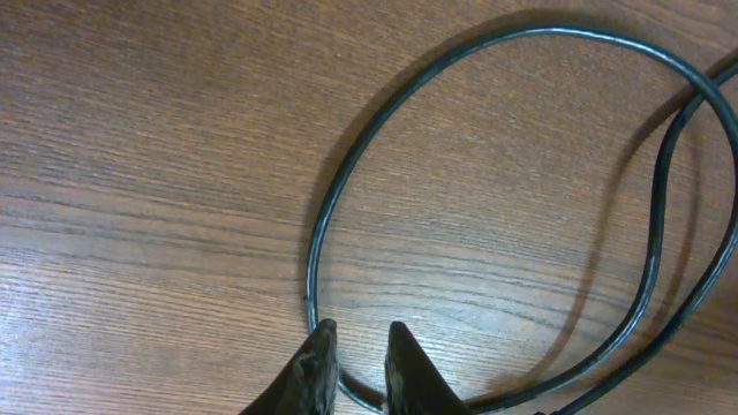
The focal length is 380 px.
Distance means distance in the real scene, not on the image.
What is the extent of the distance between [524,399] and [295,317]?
5.44 inches

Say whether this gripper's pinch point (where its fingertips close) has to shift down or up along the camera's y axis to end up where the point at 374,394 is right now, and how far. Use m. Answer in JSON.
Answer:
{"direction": "down", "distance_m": 0.062}

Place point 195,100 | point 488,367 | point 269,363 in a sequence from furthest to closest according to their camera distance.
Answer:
point 488,367, point 269,363, point 195,100

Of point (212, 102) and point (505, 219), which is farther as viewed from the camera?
point (505, 219)

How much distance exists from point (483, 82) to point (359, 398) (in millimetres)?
165

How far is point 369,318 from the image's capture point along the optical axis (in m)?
0.18

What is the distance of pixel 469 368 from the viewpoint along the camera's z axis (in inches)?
7.87

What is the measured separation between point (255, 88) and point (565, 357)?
215mm

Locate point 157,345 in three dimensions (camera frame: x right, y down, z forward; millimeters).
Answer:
(-95, 61, 166)

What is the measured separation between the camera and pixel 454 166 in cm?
17.5

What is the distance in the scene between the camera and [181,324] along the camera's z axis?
0.545 feet

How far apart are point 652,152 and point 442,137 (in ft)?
0.38

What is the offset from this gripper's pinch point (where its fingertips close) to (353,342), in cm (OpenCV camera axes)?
(-0.7, 3.3, 8.9)

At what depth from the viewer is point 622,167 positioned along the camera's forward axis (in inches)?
7.57

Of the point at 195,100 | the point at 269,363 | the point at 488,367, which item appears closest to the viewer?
the point at 195,100

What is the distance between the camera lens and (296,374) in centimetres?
6.5

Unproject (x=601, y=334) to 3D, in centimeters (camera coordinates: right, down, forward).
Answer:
(13.2, 7.2, 21.2)

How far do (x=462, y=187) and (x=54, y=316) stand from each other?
0.19m

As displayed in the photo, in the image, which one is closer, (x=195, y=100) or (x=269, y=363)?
(x=195, y=100)

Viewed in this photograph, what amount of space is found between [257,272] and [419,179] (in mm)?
84

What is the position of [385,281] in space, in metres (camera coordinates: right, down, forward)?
(0.007, 0.035, 0.180)

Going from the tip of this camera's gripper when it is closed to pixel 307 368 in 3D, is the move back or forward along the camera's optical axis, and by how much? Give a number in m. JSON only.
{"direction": "back", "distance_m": 0.028}

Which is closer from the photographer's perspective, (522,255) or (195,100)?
(195,100)

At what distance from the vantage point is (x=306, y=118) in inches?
6.22

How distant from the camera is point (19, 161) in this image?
141 mm

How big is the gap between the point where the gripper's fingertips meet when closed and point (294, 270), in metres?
0.08

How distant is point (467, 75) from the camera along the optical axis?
167mm
